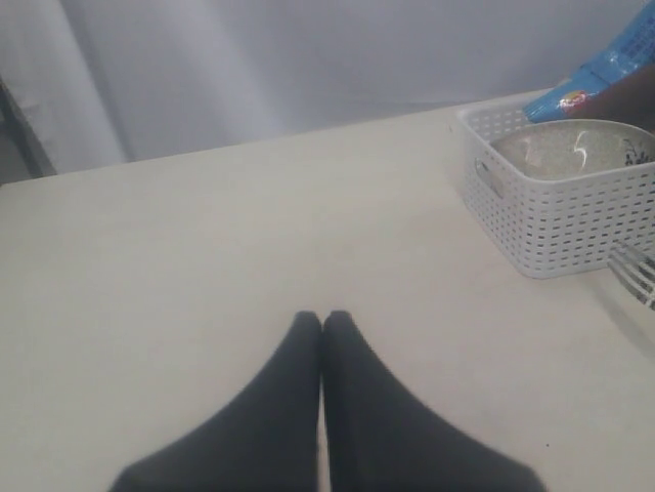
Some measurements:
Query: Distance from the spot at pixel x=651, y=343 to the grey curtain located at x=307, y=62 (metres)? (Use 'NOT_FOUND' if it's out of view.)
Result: 0.577 metres
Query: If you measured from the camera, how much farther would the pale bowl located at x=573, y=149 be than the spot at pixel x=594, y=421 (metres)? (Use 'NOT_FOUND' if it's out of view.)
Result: 0.136 metres
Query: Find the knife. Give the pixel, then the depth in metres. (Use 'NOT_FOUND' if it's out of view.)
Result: NOT_FOUND
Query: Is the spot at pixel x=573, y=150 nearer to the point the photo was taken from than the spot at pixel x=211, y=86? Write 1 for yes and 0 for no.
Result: 1
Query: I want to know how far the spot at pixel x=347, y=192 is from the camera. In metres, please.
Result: 0.560 metres
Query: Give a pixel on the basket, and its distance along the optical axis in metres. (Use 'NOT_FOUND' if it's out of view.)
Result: x=553, y=215, 0.369 metres
